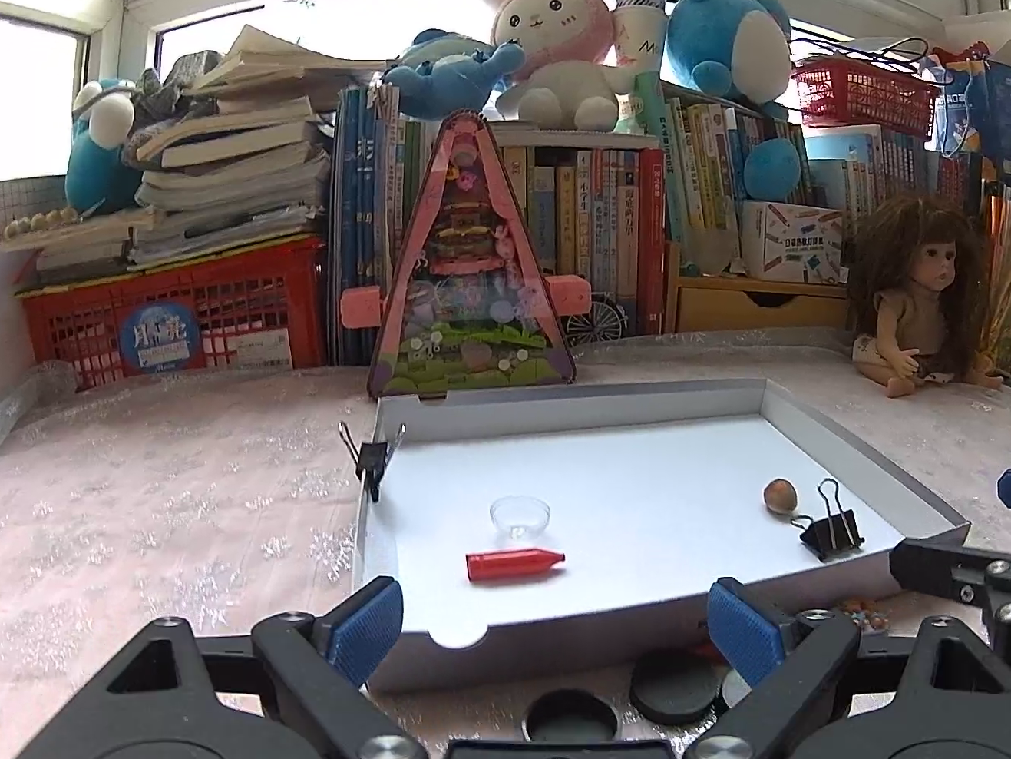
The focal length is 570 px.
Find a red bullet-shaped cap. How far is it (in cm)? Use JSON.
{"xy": [513, 564], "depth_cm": 26.3}
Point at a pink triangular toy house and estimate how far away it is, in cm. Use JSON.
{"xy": [470, 307], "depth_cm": 48.9}
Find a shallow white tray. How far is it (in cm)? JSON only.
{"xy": [649, 477], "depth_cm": 35.8}
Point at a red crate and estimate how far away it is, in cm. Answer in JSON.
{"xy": [837, 88], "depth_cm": 59.6}
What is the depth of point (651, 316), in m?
0.63
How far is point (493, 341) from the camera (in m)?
0.50
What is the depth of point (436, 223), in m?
0.45
